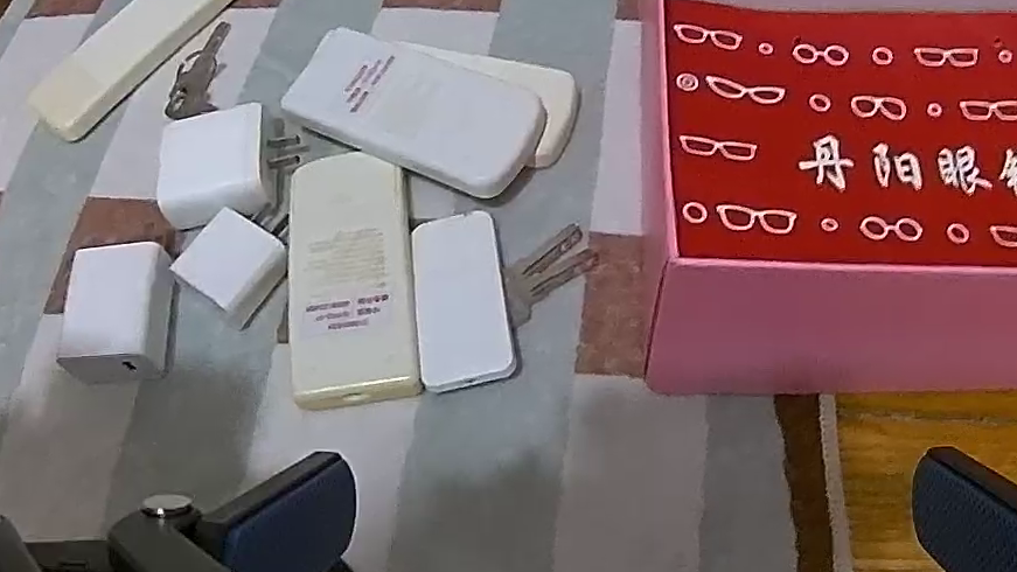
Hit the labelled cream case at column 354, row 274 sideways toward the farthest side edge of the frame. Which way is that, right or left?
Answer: right
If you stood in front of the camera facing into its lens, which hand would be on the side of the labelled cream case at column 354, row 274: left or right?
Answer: right
